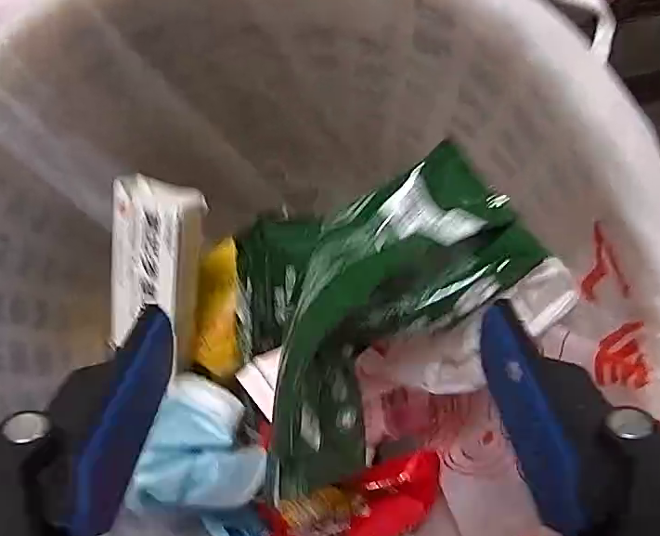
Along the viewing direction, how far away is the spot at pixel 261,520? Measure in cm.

25.3 centimeters

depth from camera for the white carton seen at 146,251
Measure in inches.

9.2 inches

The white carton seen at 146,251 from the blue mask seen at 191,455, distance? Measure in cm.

8.7 centimeters

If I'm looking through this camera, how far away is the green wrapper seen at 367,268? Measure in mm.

178 millimeters

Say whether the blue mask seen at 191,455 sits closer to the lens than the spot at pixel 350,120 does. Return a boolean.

True

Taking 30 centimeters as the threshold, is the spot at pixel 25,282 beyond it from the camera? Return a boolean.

False

